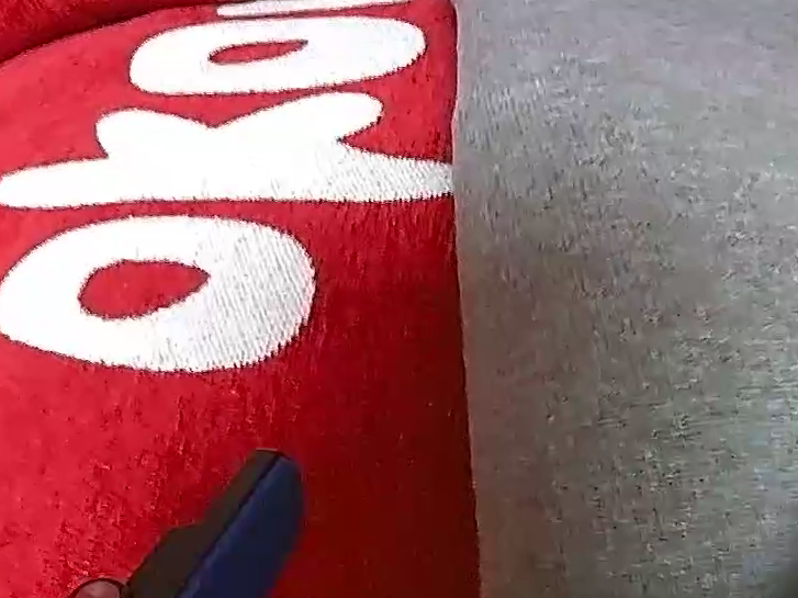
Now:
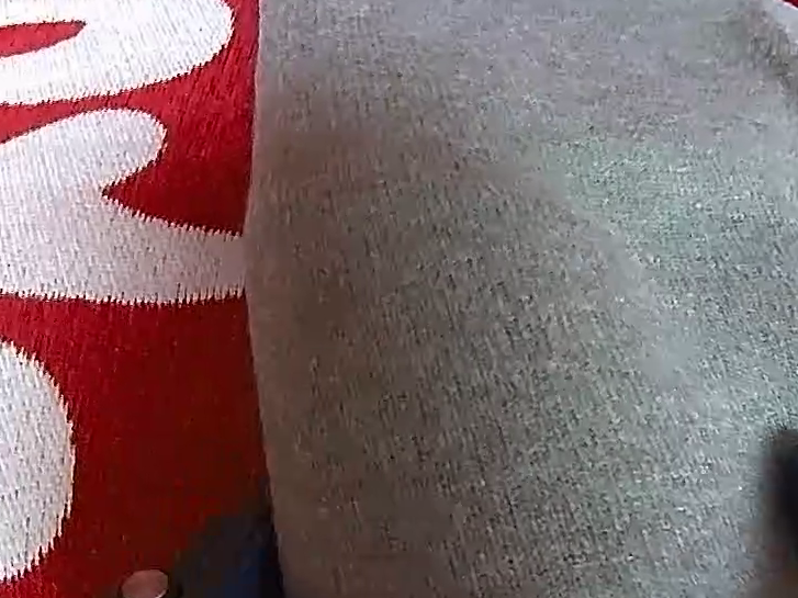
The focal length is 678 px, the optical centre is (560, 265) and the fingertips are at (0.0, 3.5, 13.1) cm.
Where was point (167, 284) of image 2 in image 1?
[390, 190]
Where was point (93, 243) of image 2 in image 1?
[331, 168]
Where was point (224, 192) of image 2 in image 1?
[432, 139]
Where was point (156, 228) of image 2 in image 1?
[379, 160]
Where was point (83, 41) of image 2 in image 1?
[309, 52]
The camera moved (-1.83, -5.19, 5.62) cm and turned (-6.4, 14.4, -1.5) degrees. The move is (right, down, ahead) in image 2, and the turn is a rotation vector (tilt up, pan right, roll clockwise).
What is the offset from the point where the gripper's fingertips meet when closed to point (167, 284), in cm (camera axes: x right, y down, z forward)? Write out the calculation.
Same point in image 1: (390, 190)
Lens distortion: large, but it has little effect on this depth
With the camera's turn undone = (390, 190) rotated by (6.4, -14.4, 1.5) degrees = (190, 92)
Shift in y = 92 - 284 = -192 px
Pixels from centre = 92 - 265 = -173 px
Depth = (focal length × move down - pixels from centre × move ahead) / shift = (678 × (-5.19) - (-173) × 5.62) / (-192) = (-3518.82 - (-972.26)) / (-192) = -2546.56 / (-192) = 13.3 cm
Right of the camera ≈ -8.8 cm
Down from the camera ≈ 0.4 cm
Offset = (right, down, depth) - fingertips = (-8.8, 0.4, 13.3) - (0.0, 3.5, 13.1) = (-8.8, -3.1, 0.2) cm
Would closing now pinch that exact spot? no
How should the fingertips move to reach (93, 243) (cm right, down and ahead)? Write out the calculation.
Same point in image 1: (331, 168)
Lens distortion: large, but it has little effect on this depth
With the camera's turn undone = (331, 168) rotated by (6.4, -14.4, 1.5) degrees = (114, 61)
Shift in y = 61 - 243 = -182 px
Pixels from centre = 61 - 265 = -204 px
Depth = (focal length × move down - pixels from centre × move ahead) / shift = (678 × (-5.19) - (-204) × 5.62) / (-182) = (-3518.82 - (-1146.48)) / (-182) = -2372.34 / (-182) = 13.0 cm
Right of the camera ≈ -10.8 cm
Down from the camera ≈ -0.5 cm
Offset = (right, down, depth) - fingertips = (-10.8, -0.5, 13.0) - (0.0, 3.5, 13.1) = (-10.8, -4.0, -0.1) cm
Would closing now pinch that exact spot? no
